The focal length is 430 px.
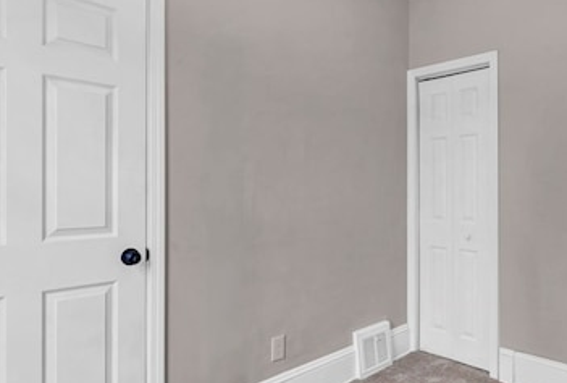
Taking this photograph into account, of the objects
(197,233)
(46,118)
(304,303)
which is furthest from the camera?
(304,303)

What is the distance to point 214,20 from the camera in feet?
7.10

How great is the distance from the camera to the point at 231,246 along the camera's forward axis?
7.29 feet

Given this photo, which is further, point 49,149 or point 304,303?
point 304,303

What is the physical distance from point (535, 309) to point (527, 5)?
184cm

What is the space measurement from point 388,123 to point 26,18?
79.9 inches

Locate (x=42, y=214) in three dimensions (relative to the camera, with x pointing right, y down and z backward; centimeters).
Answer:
(-84, 8, -178)

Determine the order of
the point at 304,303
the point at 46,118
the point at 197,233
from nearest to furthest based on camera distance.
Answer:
the point at 46,118 → the point at 197,233 → the point at 304,303

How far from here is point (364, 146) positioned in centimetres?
279

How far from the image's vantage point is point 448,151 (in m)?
2.87

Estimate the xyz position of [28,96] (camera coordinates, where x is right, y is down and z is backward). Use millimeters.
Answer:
(-869, -340, -1733)

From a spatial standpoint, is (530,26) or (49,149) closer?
(49,149)

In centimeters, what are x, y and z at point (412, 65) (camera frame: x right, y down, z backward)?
(97, -93, -305)

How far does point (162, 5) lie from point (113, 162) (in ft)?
2.33

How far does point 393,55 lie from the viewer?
9.78ft

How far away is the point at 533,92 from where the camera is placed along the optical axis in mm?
2330

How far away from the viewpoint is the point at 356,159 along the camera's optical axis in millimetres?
2748

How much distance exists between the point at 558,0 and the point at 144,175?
2.39 m

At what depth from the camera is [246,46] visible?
2.26m

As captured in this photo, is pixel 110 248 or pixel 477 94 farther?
pixel 477 94

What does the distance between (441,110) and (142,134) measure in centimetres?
198

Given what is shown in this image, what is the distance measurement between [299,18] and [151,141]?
113 cm

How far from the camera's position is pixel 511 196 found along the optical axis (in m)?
2.43
